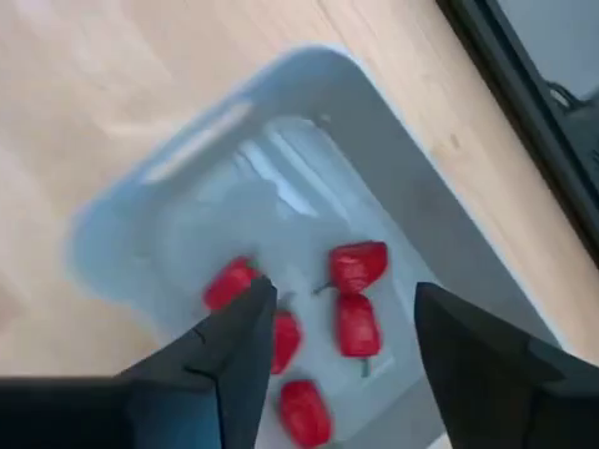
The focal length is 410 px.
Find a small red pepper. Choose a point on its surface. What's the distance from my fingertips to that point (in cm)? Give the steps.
Where the fingertips would meet: at (352, 295), depth ≈ 10.9 cm
Small red pepper: at (358, 260), depth ≈ 23.0 cm
Ahead = object depth - fingertip depth = 23.0 - 10.9 = 12.1 cm
Right of the fingertips ≈ 1.5 cm
Down from the fingertips ≈ 0.0 cm
Straight-line distance = sqrt(ahead^2 + right^2 + down^2) = sqrt(12.1^2 + 1.5^2 + 0.0^2) = 12.2 cm
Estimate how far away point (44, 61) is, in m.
0.218
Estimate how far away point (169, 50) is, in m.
0.228
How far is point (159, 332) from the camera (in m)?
0.233
